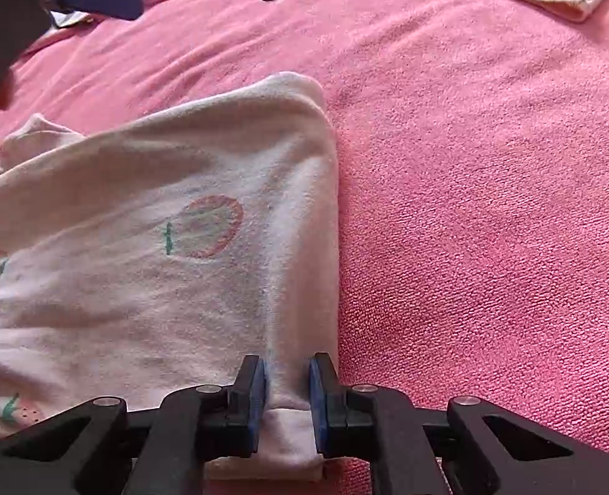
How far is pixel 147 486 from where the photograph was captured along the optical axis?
0.060 metres

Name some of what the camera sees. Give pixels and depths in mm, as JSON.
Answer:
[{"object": "pink towel", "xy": [561, 180], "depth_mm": 176}, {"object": "folded pale pink garment", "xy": [130, 255], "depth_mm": 192}]

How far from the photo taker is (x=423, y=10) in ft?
0.863

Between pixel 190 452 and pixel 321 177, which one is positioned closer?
pixel 190 452

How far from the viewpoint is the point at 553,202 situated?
0.564ft

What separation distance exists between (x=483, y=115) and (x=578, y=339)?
0.115m

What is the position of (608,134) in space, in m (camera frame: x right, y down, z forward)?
(0.142, -0.054, 0.182)

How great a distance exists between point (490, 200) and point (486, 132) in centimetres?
4.0

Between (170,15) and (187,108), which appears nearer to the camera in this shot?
(187,108)

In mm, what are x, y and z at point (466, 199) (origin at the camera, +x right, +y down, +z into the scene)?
(66, -20, 184)

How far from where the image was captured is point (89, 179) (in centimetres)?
21.3

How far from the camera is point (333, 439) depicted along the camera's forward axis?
0.298ft

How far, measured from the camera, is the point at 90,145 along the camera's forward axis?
213mm

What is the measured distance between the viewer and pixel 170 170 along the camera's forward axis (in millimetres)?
208

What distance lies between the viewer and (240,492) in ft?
0.424

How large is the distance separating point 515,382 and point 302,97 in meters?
0.148

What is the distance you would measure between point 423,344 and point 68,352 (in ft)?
0.464

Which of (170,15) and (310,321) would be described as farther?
(170,15)
